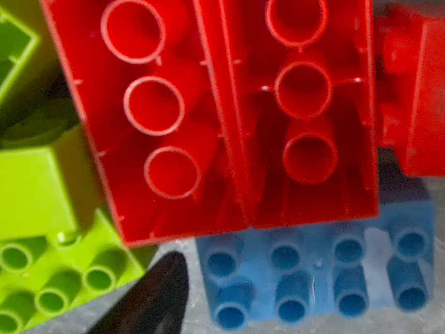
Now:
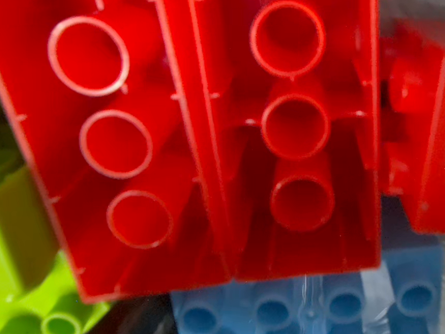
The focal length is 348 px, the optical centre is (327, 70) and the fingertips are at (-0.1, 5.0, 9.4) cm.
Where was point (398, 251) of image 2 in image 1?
[394, 205]
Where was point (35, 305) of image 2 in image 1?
[76, 261]
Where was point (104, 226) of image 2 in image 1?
[141, 178]
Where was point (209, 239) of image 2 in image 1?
[231, 189]
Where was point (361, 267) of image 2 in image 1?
[361, 216]
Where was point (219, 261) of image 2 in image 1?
[239, 209]
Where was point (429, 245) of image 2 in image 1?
[421, 200]
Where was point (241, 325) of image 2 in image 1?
[257, 271]
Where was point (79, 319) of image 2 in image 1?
[115, 272]
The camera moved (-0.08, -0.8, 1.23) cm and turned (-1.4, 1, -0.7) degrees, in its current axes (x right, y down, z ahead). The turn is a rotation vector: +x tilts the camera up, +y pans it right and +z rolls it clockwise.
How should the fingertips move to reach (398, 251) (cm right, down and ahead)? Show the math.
Match in image 1: (394, 205)
Lens distortion: small
With the camera's turn undone = (394, 205) rotated by (1.4, -1, 0.7) degrees = (386, 196)
Shift in y = 196 - 251 = -55 px
Pixels from centre = 196 - 70 = 126 px
Depth = (focal length * move down - pixels from centre * move ahead) / shift = (348 * (-0.8) - 126 * 1.23) / (-55) = (-278.4 - 154.98) / (-55) = -433.38 / (-55) = 7.9 cm
Right of the camera: about 1.6 cm
Down from the camera: about 3.8 cm
Offset = (right, down, depth) - fingertips = (1.6, 3.8, 7.9) - (-0.1, 5.0, 9.4) = (1.7, -1.2, -1.5) cm
Is that point where the fingertips would close? maybe
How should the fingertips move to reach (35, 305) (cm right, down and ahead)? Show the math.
Match in image 1: (76, 261)
Lens distortion: small
With the camera's turn undone = (76, 261) rotated by (1.4, -1, 0.7) degrees = (68, 249)
Shift in y = 249 - 305 = -56 px
Pixels from centre = 249 - 70 = 179 px
Depth = (focal length * move down - pixels from centre * move ahead) / shift = (348 * (-0.8) - 179 * 1.23) / (-56) = (-278.4 - 220.17) / (-56) = -498.57 / (-56) = 8.9 cm
Right of the camera: about -7.4 cm
Down from the camera: about 5.6 cm
Offset = (right, down, depth) - fingertips = (-7.4, 5.6, 8.9) - (-0.1, 5.0, 9.4) = (-7.3, 0.6, -0.5) cm
Is that point where the fingertips would close? no
